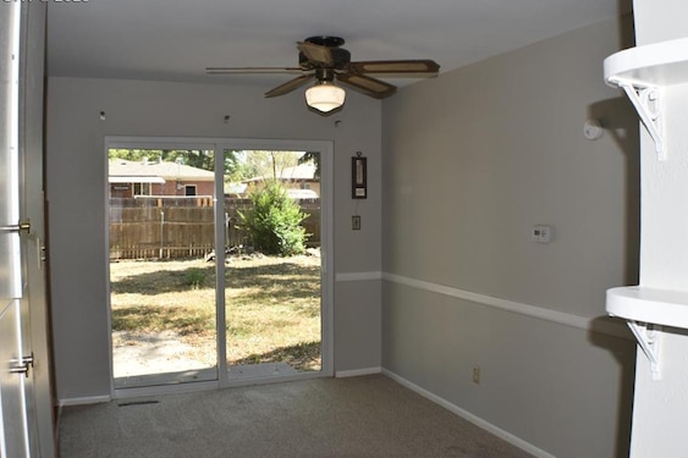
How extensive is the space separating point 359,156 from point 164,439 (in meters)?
2.81

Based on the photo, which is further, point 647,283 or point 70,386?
point 70,386

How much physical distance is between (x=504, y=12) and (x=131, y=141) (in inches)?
120

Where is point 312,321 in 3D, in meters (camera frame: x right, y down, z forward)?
(-0.28, 0.82, 5.47)

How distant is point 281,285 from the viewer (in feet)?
17.5

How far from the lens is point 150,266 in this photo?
4962mm

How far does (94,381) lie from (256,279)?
1.49 meters

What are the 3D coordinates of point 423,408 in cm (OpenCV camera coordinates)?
(59, 134, 464)

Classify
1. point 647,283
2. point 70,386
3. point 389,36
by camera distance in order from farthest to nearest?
point 70,386, point 389,36, point 647,283

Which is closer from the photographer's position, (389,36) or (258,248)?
(389,36)

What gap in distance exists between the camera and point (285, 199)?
535 centimetres

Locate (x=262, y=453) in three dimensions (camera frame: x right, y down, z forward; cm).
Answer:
(-51, 139, 383)

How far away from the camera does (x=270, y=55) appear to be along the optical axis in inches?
160

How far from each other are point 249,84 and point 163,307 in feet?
6.42

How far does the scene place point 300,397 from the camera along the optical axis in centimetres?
490

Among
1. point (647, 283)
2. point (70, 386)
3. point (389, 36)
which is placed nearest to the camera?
point (647, 283)

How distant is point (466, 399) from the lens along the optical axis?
4480 millimetres

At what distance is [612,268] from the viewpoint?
328cm

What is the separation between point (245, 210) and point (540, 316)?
2598 mm

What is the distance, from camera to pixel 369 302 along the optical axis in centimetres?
559

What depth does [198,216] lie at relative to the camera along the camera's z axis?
202 inches

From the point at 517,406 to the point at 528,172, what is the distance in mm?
1482
